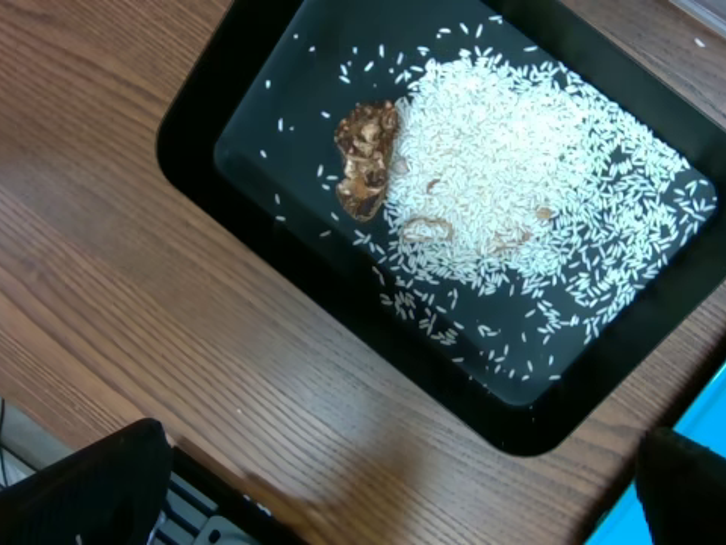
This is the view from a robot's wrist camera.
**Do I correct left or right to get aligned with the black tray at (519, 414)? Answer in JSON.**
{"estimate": "right"}

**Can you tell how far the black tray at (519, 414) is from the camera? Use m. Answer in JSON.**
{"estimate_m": 0.29}

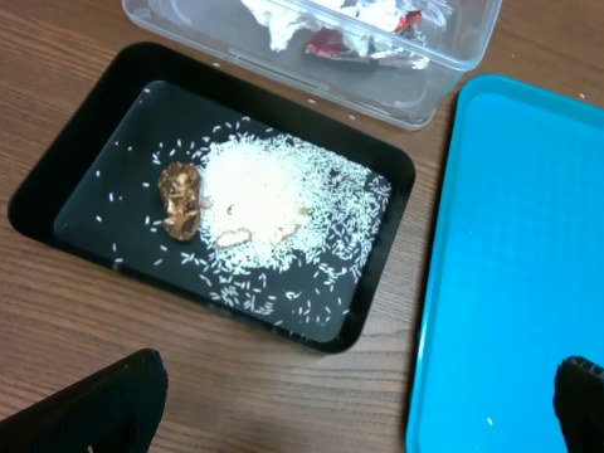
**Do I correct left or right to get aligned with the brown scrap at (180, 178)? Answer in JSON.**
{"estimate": "left"}

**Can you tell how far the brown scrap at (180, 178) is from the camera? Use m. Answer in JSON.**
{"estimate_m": 0.33}

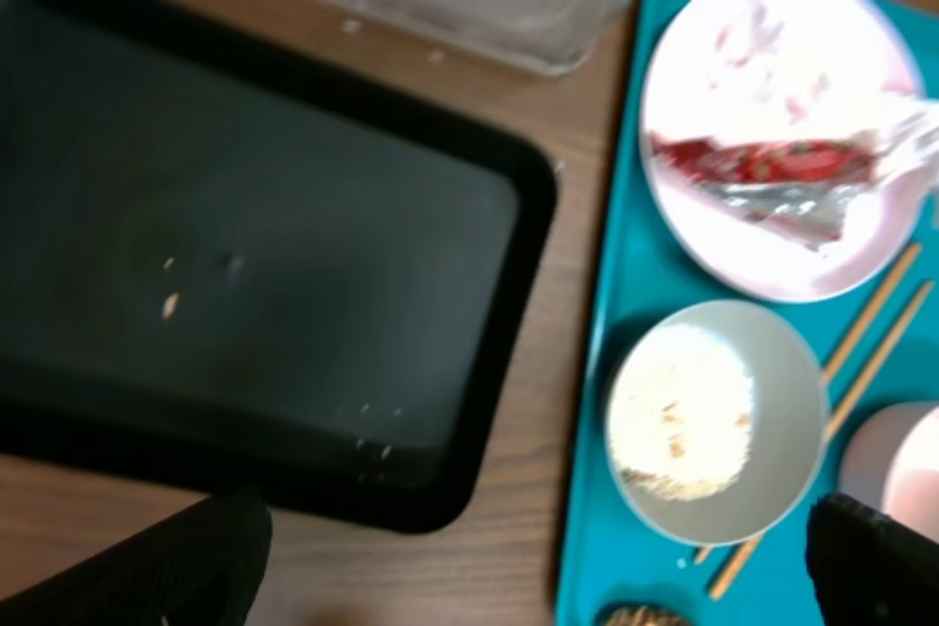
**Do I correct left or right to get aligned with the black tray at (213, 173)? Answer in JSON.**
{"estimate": "left"}

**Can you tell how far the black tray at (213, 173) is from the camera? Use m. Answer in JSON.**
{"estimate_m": 0.26}

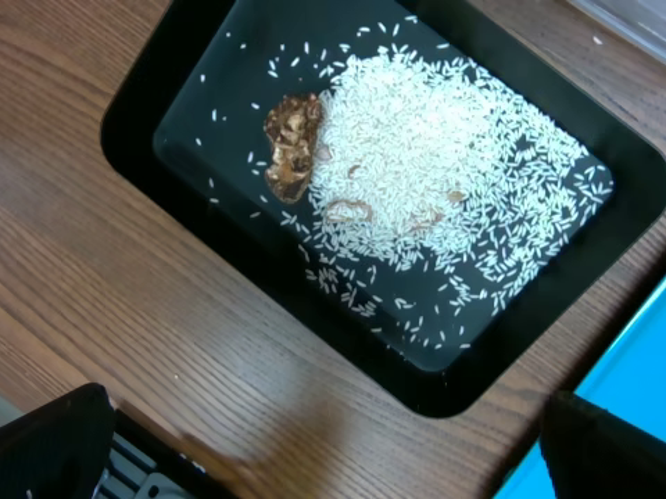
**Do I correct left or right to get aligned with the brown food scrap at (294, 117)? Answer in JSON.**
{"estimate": "left"}

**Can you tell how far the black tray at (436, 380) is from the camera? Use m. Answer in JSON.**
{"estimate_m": 0.29}

